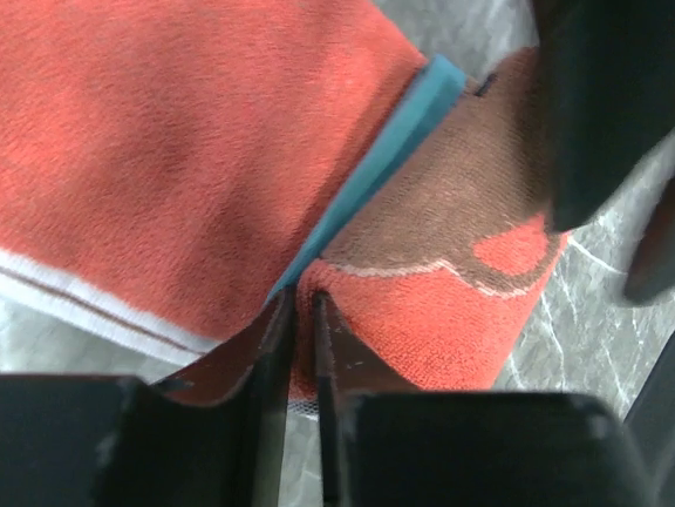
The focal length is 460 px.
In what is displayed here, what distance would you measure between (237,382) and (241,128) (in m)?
0.087

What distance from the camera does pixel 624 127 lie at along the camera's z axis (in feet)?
0.342

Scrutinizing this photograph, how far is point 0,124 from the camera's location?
0.117m

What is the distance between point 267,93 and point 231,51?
0.016m

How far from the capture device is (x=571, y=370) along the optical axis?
0.806 ft

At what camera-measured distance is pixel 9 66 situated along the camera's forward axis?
0.114 metres

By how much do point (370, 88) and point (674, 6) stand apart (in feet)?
0.284

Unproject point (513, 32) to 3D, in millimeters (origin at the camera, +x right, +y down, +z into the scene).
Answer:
(71, -88, 183)

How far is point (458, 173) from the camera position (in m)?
0.132

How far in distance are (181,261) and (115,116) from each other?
0.046 meters

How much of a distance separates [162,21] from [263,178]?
53 millimetres

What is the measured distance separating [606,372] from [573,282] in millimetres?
68

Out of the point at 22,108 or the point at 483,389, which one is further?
the point at 483,389

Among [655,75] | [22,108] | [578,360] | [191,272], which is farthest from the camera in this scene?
[578,360]

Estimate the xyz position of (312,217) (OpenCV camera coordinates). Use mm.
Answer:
(-9, -12, 154)

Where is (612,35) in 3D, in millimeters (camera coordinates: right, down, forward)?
(50, -40, 84)

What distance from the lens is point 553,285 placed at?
0.739ft

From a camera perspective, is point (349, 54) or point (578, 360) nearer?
point (349, 54)

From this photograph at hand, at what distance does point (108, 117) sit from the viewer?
0.414 feet

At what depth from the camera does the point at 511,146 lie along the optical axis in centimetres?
12.9

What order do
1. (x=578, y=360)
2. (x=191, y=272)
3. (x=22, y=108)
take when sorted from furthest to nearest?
(x=578, y=360) → (x=191, y=272) → (x=22, y=108)

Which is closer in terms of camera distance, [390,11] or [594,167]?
[594,167]

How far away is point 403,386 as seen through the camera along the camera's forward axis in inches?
3.15
